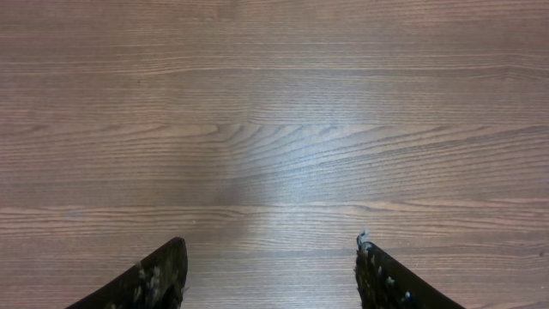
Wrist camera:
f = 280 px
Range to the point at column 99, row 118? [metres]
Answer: In this image, the depth of the point at column 99, row 118 is roughly 0.420 m.
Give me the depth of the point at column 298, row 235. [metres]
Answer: The estimated depth of the point at column 298, row 235 from the camera is 0.426 m.
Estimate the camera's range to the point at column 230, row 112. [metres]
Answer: The camera is separated from the point at column 230, row 112 by 0.433 m.
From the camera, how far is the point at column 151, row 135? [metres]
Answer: The range from the camera to the point at column 151, row 135 is 0.423 m.
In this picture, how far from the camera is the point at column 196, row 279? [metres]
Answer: As far as I can tell, the point at column 196, row 279 is 0.411 m from the camera.
